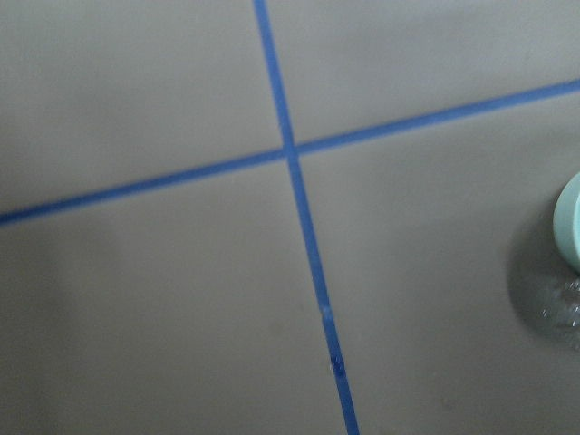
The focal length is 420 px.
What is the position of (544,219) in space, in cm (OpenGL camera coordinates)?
(20.6, 0.0, -34.2)

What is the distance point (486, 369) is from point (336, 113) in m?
0.242

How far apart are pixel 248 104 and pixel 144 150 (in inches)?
3.67

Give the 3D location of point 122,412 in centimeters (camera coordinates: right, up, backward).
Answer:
(-13.9, -16.0, -35.0)

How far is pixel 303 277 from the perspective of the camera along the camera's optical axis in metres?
0.346

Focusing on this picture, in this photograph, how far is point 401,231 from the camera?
344 mm

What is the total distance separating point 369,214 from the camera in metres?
0.344

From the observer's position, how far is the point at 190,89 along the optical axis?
1.126 ft

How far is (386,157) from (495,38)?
0.129 m

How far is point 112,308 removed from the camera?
1.143 feet

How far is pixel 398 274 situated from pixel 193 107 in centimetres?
21.5

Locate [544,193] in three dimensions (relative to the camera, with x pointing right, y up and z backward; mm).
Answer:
(206, 22, -341)

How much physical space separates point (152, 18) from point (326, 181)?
0.194 metres

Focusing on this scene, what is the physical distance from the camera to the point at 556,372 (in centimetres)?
34.4

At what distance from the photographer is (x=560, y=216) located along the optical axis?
1.099 ft

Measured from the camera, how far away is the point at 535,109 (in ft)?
1.114

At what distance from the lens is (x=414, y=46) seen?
33.9cm

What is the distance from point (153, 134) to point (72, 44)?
0.325 ft
